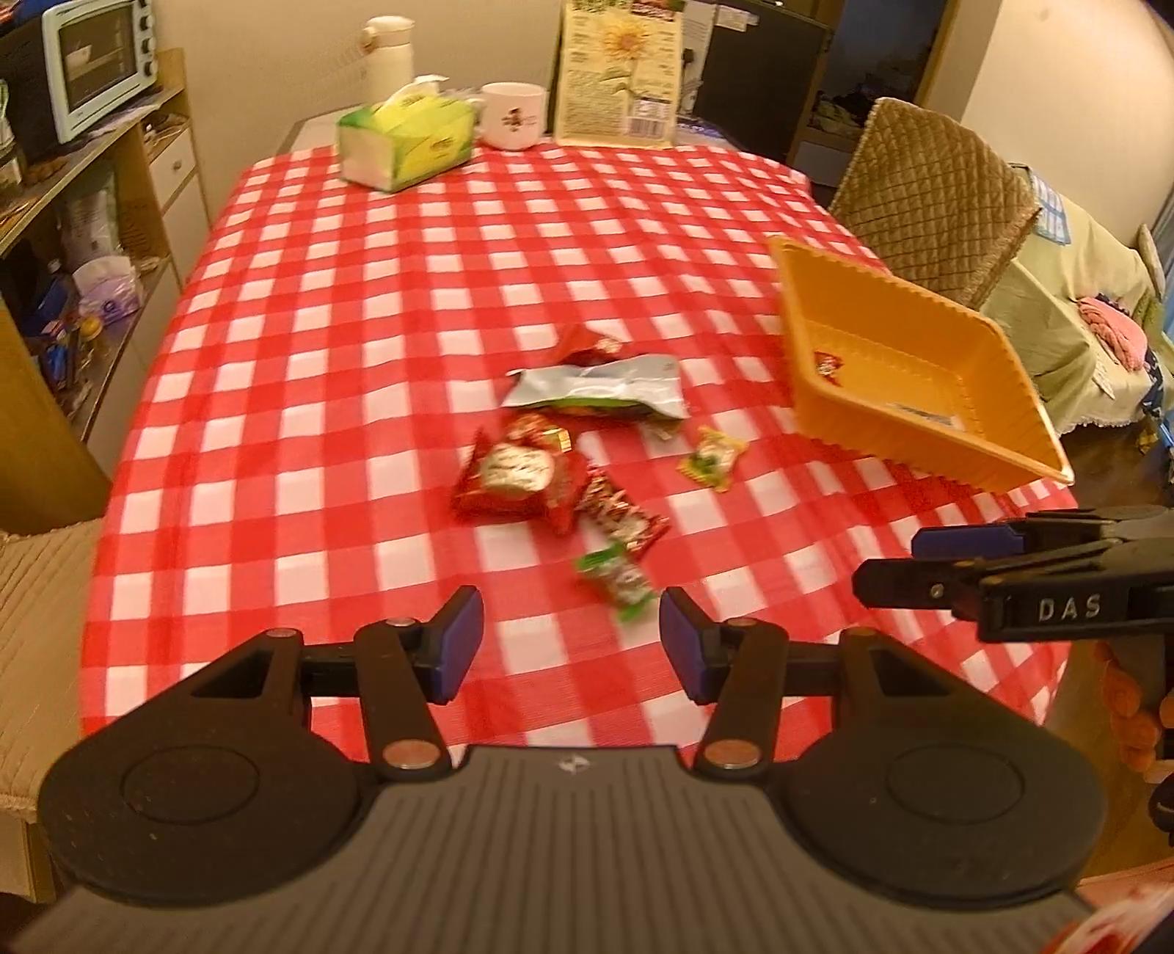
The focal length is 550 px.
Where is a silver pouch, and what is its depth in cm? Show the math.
Location: (599, 386)
Edge pixels: (519, 375), (680, 389)
Span in pixels = sqrt((680 - 519)^2 + (389 - 375)^2) = 162 px
True span ≈ 10.6 cm
Distance from the camera = focal length * true span / span in pixels = 550 * 10.6 / 162 = 36.0 cm
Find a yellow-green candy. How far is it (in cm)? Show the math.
Location: (709, 458)
Edge pixels: (692, 450), (733, 469)
Span in pixels = sqrt((733 - 692)^2 + (469 - 450)^2) = 45 px
True span ≈ 2.8 cm
Distance from the camera = focal length * true span / span in pixels = 550 * 2.8 / 45 = 34.2 cm
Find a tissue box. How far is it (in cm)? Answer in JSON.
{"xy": [403, 144], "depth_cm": 48.7}
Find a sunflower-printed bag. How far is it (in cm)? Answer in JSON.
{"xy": [621, 74], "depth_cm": 63.7}
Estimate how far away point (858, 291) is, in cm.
43.9
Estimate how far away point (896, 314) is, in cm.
44.3
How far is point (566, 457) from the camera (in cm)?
30.3
